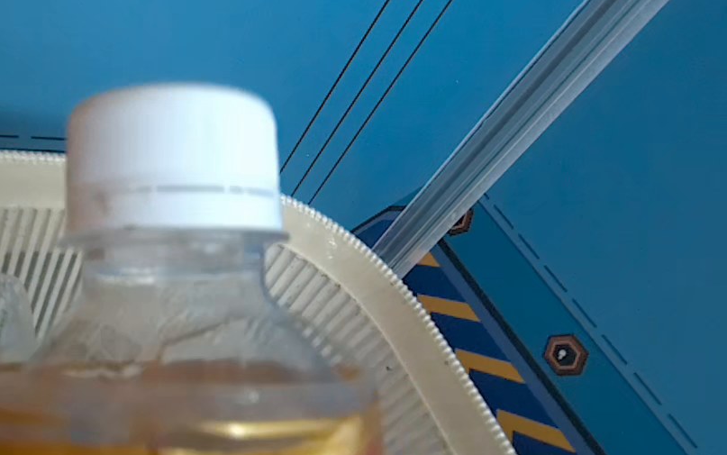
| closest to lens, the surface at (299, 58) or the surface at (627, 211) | the surface at (299, 58) |
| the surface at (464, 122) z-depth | 74.4 cm |
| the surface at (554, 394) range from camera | 75.8 cm |
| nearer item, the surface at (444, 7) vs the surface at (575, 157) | the surface at (444, 7) |
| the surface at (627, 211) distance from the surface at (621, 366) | 14.9 cm |
